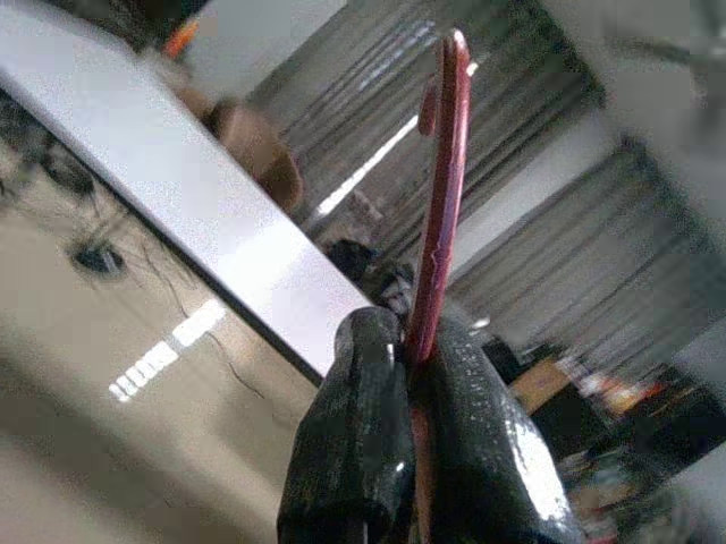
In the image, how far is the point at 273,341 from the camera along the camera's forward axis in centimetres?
67.6

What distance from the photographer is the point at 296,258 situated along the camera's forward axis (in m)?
1.053

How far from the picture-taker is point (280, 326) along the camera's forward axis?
0.700m

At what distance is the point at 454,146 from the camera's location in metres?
0.068

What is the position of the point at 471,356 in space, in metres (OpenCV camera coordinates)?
(0.016, 0.013, 0.072)

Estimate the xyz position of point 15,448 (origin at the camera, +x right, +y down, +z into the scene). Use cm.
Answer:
(-71.6, 35.8, 92.9)

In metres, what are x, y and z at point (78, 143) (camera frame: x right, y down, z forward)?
(-0.376, -0.169, 0.594)

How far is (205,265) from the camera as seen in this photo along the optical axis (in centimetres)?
64.3

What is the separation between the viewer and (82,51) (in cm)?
86.0

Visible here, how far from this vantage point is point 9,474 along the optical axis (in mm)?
888

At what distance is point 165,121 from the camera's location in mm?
965

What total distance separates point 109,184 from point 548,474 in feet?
2.163

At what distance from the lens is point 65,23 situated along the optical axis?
0.902 m

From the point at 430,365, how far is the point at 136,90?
42.92 inches
